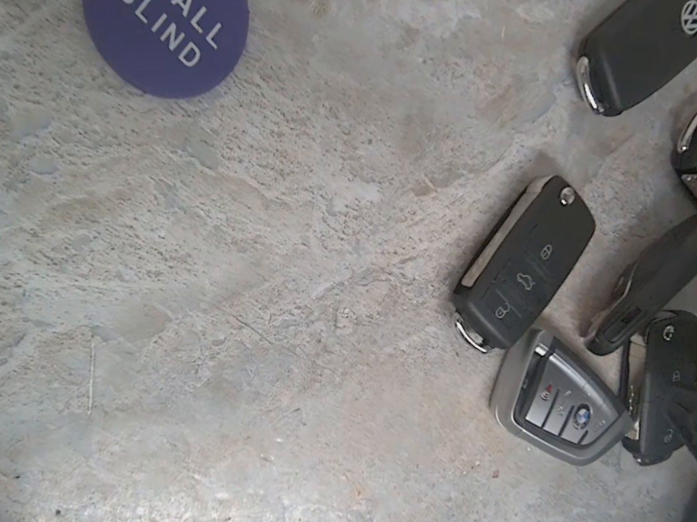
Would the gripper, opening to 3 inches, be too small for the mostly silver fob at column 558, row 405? No.
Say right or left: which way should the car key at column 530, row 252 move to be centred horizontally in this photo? Left.
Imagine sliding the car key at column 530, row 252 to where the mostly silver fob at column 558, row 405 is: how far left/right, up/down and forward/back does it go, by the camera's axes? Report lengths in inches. Right: 1 inch, down: 2 inches and forward: 1 inch.
